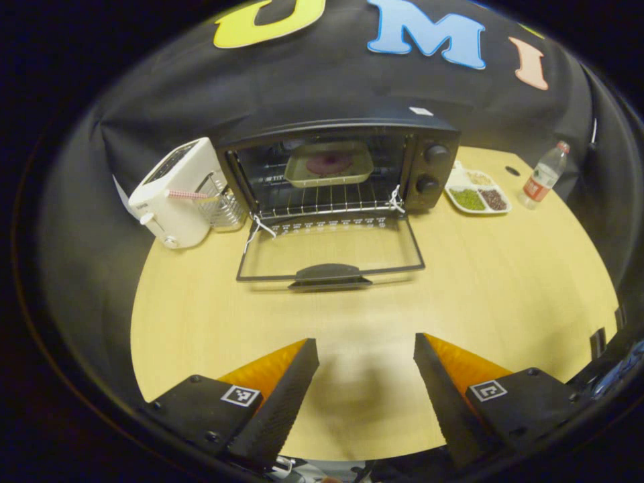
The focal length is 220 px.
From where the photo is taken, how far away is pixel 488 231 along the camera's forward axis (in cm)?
32.0

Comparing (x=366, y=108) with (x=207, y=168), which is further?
(x=207, y=168)

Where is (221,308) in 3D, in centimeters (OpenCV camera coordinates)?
(-17.1, 12.2, 31.4)

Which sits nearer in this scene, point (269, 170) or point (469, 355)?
point (469, 355)

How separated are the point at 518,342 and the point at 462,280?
16.2cm

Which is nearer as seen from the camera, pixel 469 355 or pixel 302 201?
pixel 469 355

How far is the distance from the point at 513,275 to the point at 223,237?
556 mm

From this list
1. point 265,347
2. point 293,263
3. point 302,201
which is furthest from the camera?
point 302,201

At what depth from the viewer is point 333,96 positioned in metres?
0.435

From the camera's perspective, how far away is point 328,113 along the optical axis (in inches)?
10.28

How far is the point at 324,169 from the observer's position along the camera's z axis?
0.389 m

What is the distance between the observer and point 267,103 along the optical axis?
448 millimetres

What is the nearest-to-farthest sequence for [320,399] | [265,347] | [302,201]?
1. [320,399]
2. [265,347]
3. [302,201]

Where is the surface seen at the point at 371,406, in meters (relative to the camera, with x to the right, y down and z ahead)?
(0.050, 0.239, 0.191)

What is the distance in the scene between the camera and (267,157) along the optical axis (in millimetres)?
432

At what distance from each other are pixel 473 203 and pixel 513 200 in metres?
0.152

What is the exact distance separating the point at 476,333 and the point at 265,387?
0.952 ft

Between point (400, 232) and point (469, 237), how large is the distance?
131mm

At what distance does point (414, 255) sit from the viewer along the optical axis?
1.048 feet

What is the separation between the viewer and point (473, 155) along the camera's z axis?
0.477 metres

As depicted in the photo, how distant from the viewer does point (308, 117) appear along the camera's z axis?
259 mm

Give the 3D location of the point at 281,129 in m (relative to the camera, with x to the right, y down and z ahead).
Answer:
(-0.058, -0.160, 0.236)

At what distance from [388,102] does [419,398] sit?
1.742 ft
